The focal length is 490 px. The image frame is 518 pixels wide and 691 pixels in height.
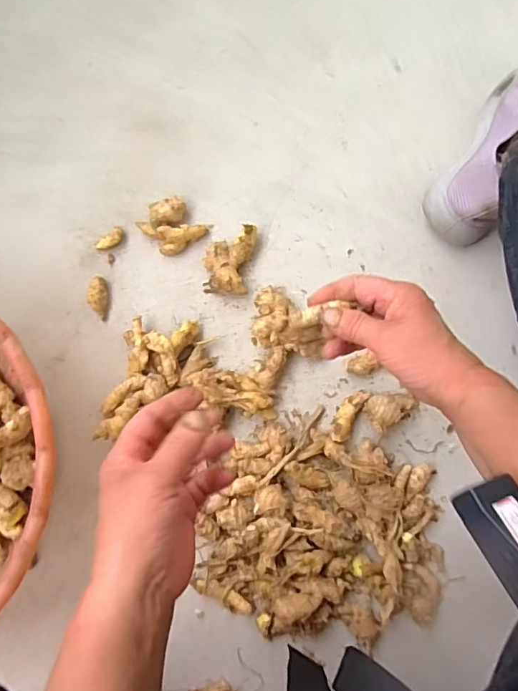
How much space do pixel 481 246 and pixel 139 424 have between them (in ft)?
1.55

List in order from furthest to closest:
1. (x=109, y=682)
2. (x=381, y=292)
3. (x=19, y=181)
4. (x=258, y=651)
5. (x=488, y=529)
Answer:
1. (x=19, y=181)
2. (x=258, y=651)
3. (x=381, y=292)
4. (x=488, y=529)
5. (x=109, y=682)

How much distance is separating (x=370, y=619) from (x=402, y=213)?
17.84 inches

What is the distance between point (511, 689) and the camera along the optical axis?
32.6cm

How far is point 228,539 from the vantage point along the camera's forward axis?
512 mm

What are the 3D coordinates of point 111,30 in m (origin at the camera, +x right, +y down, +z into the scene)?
(-0.190, -0.404, 0.622)

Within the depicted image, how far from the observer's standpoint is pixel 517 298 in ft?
1.59

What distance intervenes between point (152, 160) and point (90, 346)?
0.24 meters

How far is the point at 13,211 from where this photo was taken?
0.57 m

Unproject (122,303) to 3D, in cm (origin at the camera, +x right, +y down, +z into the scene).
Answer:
(-16.0, -4.9, 56.7)

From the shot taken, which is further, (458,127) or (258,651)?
(458,127)

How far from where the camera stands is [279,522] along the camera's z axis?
1.683 feet

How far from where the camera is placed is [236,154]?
601 mm

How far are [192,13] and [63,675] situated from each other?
0.72 metres

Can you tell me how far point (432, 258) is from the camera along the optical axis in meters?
0.60

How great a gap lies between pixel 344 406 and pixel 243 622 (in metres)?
0.25

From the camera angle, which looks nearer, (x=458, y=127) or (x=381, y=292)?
(x=381, y=292)

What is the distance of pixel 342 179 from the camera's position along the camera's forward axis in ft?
2.00

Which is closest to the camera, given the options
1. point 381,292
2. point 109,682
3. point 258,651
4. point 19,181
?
point 109,682

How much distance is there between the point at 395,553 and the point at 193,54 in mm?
642

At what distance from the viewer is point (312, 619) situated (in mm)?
507

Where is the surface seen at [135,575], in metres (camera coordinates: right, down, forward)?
(-0.063, 0.118, 0.250)

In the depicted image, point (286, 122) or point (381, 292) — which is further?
point (286, 122)
